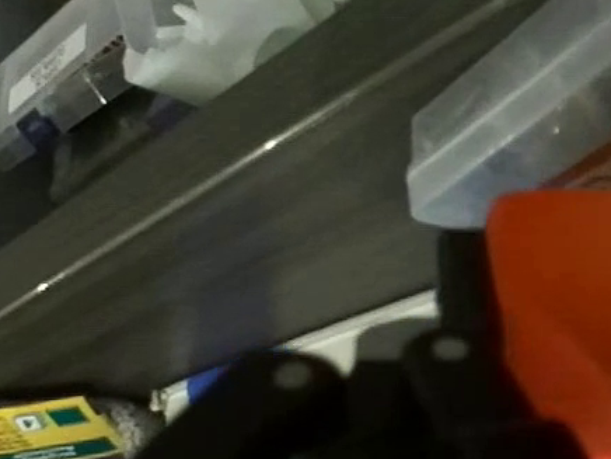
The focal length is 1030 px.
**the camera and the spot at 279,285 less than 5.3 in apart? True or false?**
False.

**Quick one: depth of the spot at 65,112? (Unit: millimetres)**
610

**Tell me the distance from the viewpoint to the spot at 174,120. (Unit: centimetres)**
58.9

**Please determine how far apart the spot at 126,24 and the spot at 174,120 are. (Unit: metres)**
0.136

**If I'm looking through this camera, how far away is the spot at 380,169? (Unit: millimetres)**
253

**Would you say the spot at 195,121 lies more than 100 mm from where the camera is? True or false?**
True.

